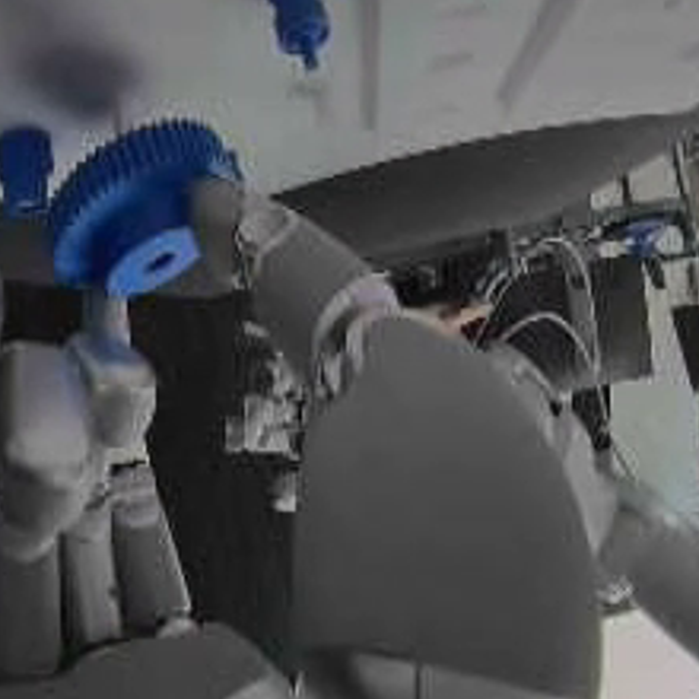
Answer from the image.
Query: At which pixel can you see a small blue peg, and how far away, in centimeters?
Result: 17,160, 11 centimeters
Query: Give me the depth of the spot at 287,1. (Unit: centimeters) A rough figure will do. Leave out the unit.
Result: 10
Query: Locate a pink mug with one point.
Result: Not in frame
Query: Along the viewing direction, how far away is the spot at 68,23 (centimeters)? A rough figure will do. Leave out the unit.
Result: 8
